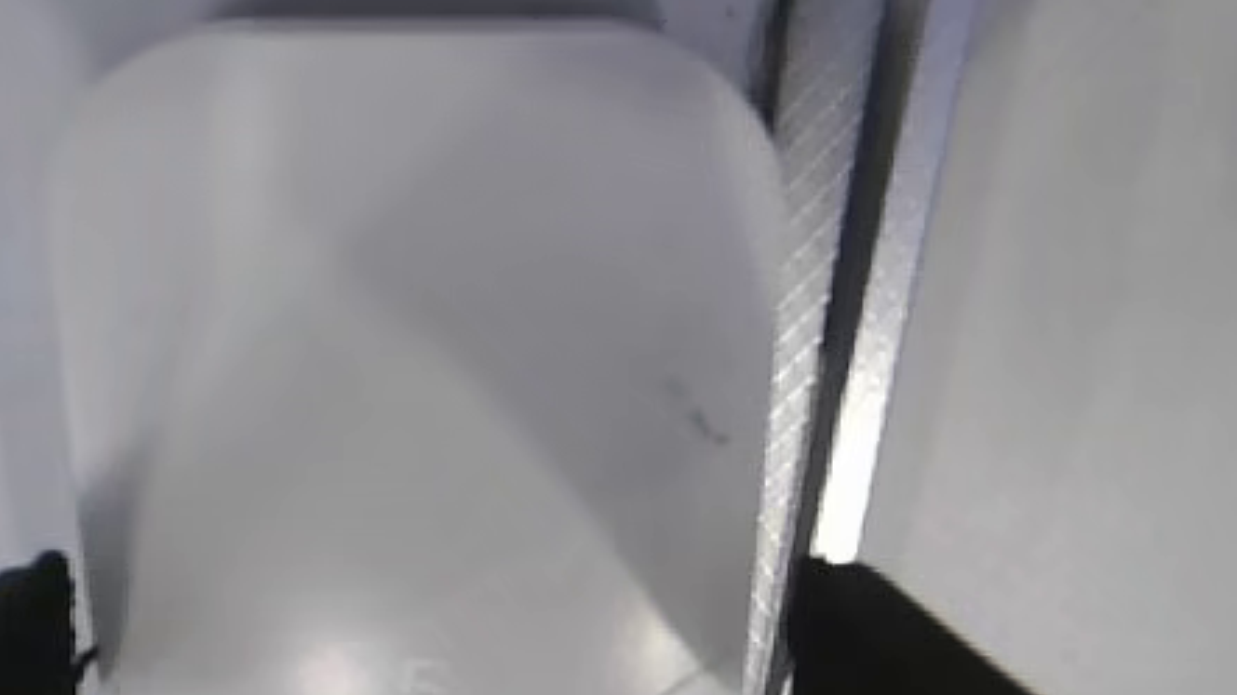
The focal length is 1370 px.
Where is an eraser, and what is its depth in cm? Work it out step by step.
Position in the image: (417, 531)
Edges: (85, 554), (755, 554)
Apparent size = 755 − 85 = 670 px
Actual size ≈ 6.2 cm
Depth = focal length × actual size / apparent size = 1370 × 6.2 / 670 = 12.7 cm
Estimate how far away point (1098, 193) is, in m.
0.153
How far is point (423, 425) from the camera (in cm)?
12.0
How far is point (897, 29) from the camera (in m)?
0.132
